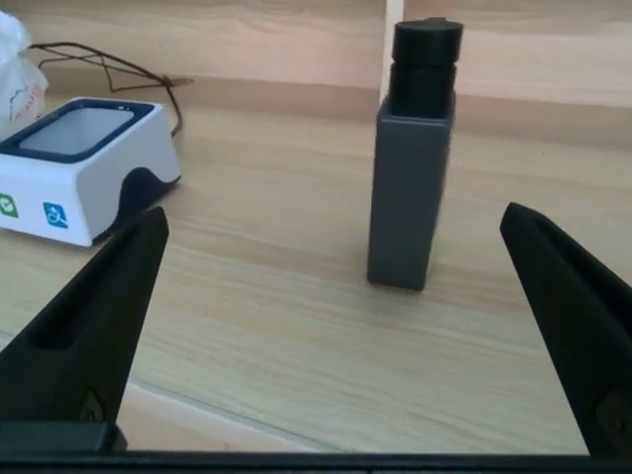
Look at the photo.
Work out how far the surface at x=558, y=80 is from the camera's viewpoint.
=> Roughly 19.8 in.
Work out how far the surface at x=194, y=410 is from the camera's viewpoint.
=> Roughly 7.9 in.
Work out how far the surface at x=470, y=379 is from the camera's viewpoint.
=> Roughly 8.3 in.
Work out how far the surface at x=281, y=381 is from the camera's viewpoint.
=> Roughly 8.3 in.
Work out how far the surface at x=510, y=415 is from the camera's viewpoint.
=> Roughly 7.7 in.
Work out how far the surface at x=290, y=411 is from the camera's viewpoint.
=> Roughly 7.8 in.
